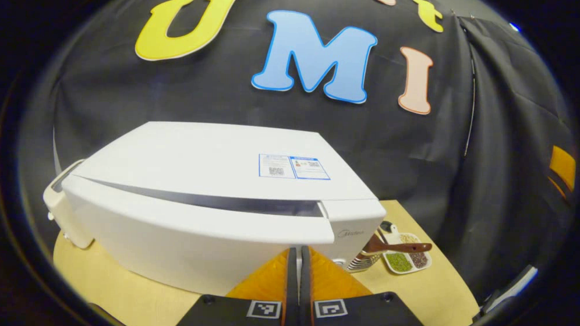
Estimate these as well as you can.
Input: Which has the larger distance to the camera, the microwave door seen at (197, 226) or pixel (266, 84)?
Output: Of the microwave door seen at (197, 226) and pixel (266, 84), the one with the larger depth is pixel (266, 84).
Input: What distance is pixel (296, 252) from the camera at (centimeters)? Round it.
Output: Seen from the camera, pixel (296, 252) lies at a depth of 13 centimetres.
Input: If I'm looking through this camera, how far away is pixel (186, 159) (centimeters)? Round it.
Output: The camera is separated from pixel (186, 159) by 22 centimetres.
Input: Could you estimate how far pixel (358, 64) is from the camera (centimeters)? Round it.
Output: The z-distance from the camera to pixel (358, 64) is 48 centimetres.
